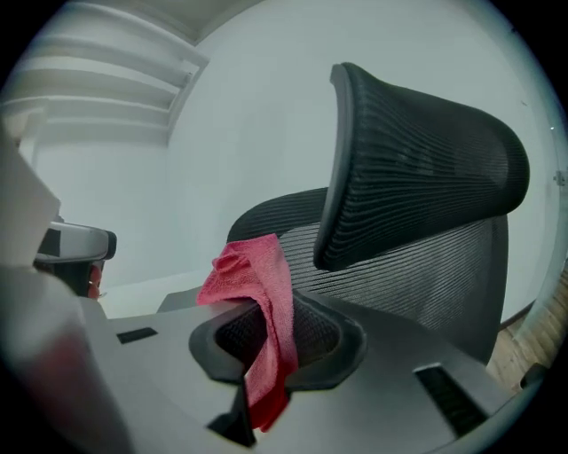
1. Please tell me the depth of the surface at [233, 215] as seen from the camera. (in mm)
575 mm
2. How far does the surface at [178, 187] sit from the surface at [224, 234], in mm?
490 mm
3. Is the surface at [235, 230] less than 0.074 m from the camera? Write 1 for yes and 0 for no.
0
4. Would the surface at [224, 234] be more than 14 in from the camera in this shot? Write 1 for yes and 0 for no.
1
